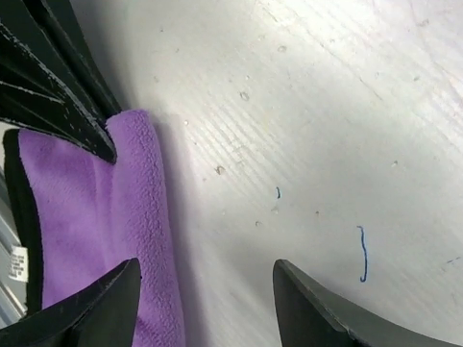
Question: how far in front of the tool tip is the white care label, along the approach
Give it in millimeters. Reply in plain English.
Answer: Approximately 55 mm.

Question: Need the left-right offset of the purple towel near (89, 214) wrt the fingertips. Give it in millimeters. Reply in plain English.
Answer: About 65 mm to the left, I think.

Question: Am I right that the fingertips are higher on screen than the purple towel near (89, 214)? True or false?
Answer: False.

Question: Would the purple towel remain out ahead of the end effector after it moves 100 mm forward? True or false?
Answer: False

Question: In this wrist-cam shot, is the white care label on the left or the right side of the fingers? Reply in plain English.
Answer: Left, as far as I can tell.

